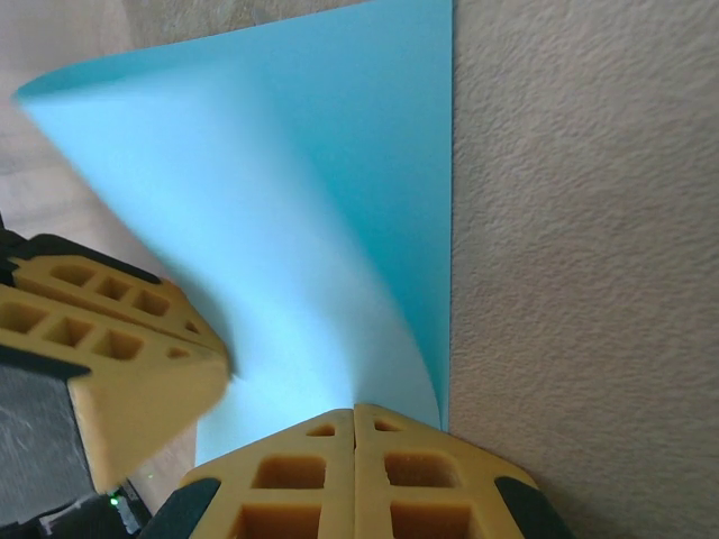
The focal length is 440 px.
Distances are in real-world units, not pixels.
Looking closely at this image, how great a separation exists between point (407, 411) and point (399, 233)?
1.38 inches

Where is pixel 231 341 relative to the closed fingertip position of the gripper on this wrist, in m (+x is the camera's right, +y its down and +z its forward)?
(-0.036, -0.012, 0.032)

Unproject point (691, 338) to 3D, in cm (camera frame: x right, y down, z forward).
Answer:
(3.3, 0.7, 4.4)

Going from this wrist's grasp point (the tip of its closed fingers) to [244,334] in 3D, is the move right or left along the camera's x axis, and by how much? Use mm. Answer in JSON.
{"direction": "left", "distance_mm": 31}

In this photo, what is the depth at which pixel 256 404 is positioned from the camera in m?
0.13

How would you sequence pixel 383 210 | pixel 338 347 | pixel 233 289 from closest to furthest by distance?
1. pixel 383 210
2. pixel 338 347
3. pixel 233 289

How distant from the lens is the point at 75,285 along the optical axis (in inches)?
5.25

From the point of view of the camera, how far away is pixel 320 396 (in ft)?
0.33

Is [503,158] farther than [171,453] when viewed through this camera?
No

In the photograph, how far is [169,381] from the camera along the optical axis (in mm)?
114

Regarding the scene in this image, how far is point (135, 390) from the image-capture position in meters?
0.11

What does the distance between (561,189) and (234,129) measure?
6.1cm

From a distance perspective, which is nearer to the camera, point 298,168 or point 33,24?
point 298,168

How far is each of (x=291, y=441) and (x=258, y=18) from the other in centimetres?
7.1

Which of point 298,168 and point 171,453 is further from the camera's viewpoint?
point 171,453

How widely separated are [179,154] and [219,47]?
0.101 ft

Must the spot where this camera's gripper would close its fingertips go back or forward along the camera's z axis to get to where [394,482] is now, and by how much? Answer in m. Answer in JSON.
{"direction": "back", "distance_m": 0.021}

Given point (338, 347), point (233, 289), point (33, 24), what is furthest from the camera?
point (33, 24)

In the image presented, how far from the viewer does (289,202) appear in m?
0.08

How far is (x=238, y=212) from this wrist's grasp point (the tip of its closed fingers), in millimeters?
53

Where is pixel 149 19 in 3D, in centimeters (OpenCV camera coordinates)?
(-4.7, -5.6, 9.9)

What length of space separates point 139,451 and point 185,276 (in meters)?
0.05

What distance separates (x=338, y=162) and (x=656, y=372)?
5.0 cm

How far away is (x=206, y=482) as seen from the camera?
0.206 ft

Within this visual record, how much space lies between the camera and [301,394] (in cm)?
10.9

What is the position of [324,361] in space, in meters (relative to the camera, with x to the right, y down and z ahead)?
(-0.007, 0.020, 0.095)

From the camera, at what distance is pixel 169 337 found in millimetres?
122
